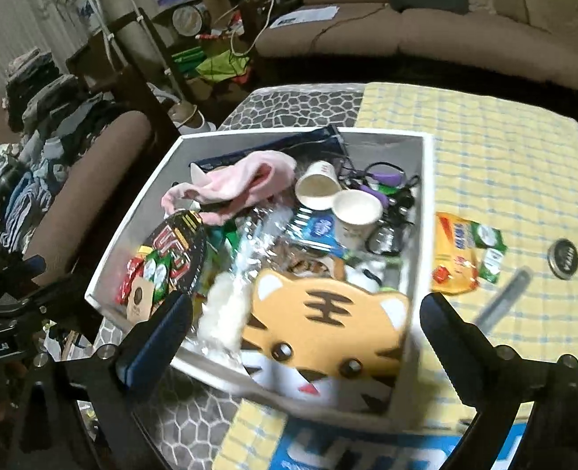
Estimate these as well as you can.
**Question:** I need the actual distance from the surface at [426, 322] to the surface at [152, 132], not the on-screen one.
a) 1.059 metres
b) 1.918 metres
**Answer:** a

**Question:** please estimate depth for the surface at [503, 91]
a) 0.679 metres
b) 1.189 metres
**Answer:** a

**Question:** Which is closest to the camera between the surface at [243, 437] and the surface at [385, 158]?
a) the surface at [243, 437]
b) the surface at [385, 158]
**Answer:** a

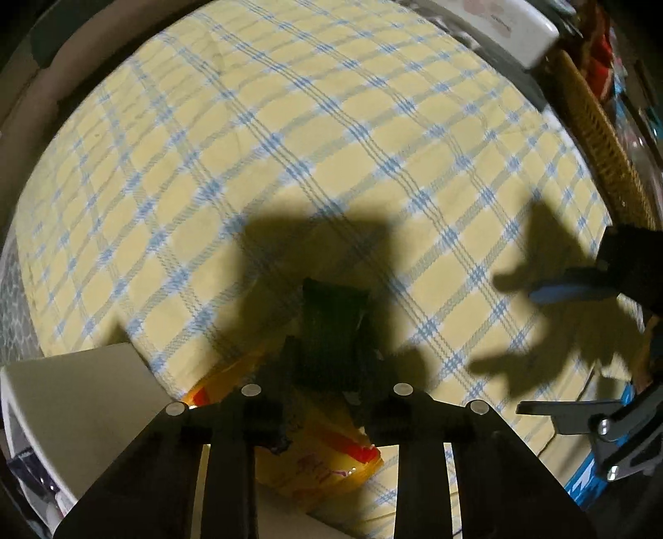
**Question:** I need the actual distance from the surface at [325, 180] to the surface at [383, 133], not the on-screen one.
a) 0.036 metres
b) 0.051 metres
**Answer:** b

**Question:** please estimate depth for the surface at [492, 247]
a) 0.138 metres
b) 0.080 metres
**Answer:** a

